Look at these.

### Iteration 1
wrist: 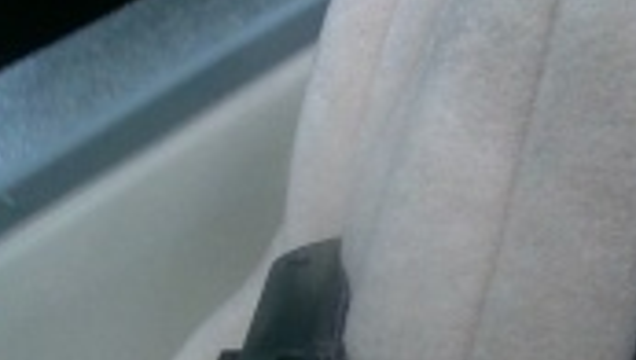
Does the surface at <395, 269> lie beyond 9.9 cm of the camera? No
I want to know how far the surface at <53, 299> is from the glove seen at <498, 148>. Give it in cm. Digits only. 13.2
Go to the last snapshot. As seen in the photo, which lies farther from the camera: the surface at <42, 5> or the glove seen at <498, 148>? surface at <42, 5>

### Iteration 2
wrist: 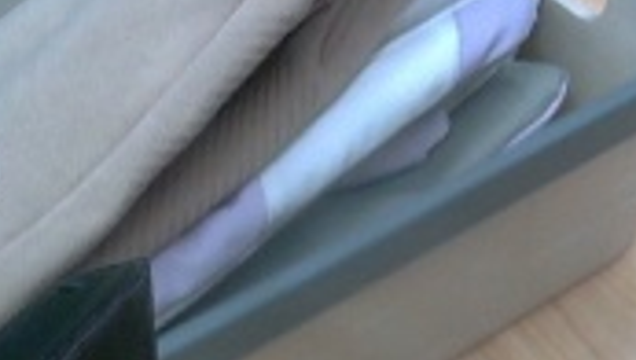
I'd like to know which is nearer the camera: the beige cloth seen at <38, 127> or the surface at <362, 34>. beige cloth seen at <38, 127>
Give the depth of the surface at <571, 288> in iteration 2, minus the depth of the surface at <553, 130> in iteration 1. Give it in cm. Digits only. 17.5
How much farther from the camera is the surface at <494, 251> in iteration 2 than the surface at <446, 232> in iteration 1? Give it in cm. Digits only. 12.6
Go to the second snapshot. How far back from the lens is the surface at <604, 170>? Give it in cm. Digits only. 20.1
